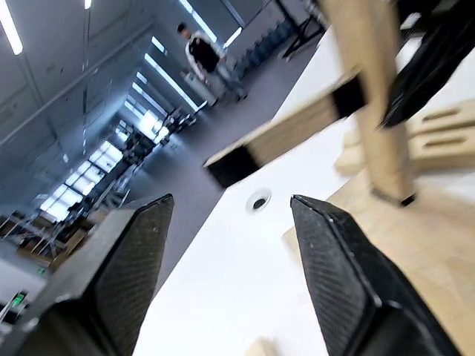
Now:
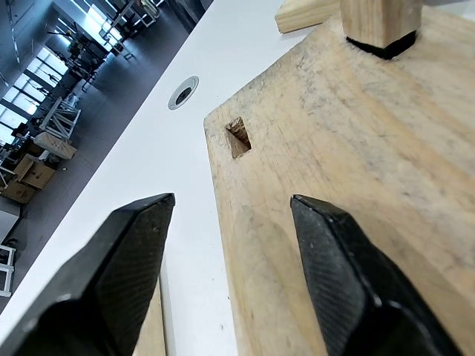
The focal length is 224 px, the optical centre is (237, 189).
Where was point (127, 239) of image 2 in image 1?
on the gripper
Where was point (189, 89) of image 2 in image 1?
[264, 199]
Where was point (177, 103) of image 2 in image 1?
[254, 209]
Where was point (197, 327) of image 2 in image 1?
out of view
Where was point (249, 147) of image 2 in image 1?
hidden
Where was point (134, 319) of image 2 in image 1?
on the gripper
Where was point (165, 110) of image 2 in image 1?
[243, 214]
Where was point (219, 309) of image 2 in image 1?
out of view
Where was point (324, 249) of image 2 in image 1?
on the gripper
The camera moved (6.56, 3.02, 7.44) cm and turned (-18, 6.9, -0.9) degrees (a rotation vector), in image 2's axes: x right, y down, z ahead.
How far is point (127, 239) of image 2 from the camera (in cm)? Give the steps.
Same point in image 1: it moves with the camera, so can't triangulate
Depth ~ 6.3 cm
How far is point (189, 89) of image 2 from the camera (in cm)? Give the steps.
Same point in image 1: (264, 199)
Lens distortion: small
Corrected for the turn = (264, 199) rotated by (18, -6.9, 0.9) degrees = (238, 127)
Shift in x = 238 - 189 = 49 px
Pixels from centre = 238 - 237 = 1 px
Depth = (focal length * move right - pixels from centre * move ahead) / shift = (224 * 6.56 - 1 * 7.44) / 49 = (1469.44 - 7.44) / 49 = 1462 / 49 = 29.8 cm
